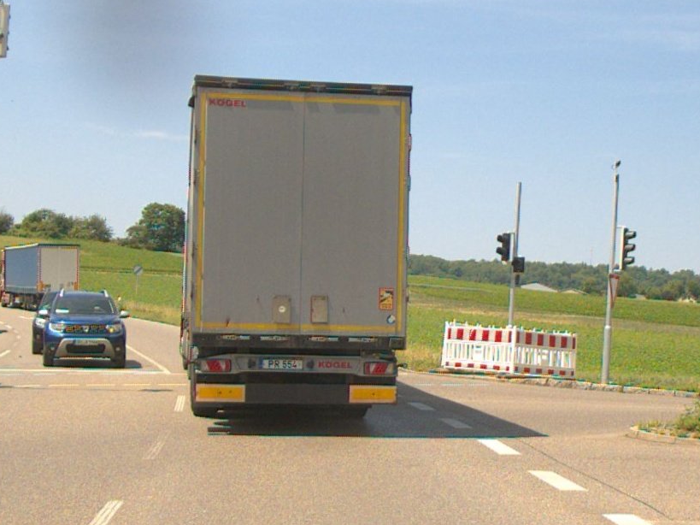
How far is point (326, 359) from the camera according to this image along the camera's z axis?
748 inches

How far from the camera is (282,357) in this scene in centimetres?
1916

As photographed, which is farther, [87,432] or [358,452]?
[87,432]

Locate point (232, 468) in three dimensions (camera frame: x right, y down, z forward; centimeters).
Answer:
(-110, 185, 1299)

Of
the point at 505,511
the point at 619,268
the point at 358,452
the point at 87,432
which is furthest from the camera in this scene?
the point at 619,268

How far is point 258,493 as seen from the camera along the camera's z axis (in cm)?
1140

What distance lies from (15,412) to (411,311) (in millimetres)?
6480

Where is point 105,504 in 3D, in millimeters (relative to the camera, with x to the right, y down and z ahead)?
(-1876, 1772, 10620)

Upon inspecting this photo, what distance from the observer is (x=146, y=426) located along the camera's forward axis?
17.4m

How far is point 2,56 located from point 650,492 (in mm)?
14719

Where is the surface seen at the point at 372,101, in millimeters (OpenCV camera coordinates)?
(256, -1753, 15813)

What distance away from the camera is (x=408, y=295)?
1582cm

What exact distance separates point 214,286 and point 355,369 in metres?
1.87

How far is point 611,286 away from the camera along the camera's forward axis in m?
28.9

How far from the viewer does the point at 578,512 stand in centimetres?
1040

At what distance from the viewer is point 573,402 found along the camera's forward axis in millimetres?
23899

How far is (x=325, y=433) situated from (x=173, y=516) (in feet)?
21.9

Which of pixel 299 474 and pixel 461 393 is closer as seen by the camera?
pixel 299 474

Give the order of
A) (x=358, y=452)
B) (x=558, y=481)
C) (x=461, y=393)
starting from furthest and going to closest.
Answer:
(x=461, y=393) → (x=358, y=452) → (x=558, y=481)

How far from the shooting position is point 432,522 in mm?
9948

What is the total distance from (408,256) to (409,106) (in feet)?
5.38

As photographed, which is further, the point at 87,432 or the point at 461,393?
the point at 461,393

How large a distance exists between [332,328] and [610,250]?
14814 millimetres
